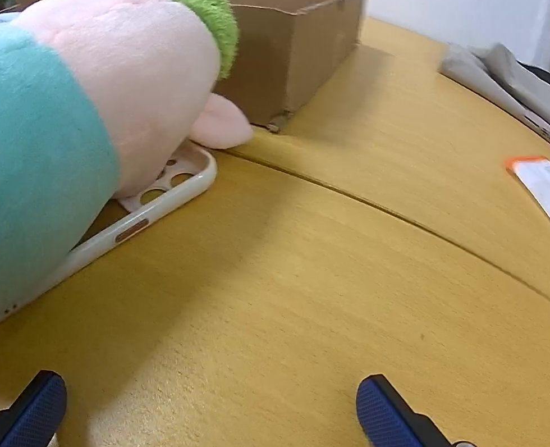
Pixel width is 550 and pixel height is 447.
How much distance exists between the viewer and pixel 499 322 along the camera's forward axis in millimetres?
153

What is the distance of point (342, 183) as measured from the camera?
20.6 cm

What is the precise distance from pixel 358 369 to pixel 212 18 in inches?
6.66

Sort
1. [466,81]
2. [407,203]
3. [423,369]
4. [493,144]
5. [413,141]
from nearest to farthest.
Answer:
[423,369], [407,203], [413,141], [493,144], [466,81]

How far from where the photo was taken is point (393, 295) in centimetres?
15.4

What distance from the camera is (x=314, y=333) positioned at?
13.4cm

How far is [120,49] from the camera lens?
4.23 inches

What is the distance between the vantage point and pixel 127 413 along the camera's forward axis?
0.326 ft

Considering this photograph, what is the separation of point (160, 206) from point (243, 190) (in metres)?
0.05

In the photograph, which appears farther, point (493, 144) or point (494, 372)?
point (493, 144)

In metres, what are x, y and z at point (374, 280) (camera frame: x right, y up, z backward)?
(0.047, -0.025, -0.158)

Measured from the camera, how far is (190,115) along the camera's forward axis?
15.0cm

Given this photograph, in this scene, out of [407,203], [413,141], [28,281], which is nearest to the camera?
[28,281]

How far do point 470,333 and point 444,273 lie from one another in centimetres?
3.5

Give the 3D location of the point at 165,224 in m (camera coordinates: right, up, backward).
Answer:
(-0.053, 0.000, -0.164)

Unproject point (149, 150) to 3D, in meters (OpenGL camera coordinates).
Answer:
(-0.051, 0.032, -0.137)

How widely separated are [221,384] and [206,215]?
3.42 inches

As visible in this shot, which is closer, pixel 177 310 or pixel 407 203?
pixel 177 310

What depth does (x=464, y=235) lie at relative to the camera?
194mm

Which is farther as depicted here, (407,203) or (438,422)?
(407,203)

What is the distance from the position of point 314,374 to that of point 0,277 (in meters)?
0.12

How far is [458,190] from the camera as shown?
22.8 centimetres

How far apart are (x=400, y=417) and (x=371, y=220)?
0.391 ft
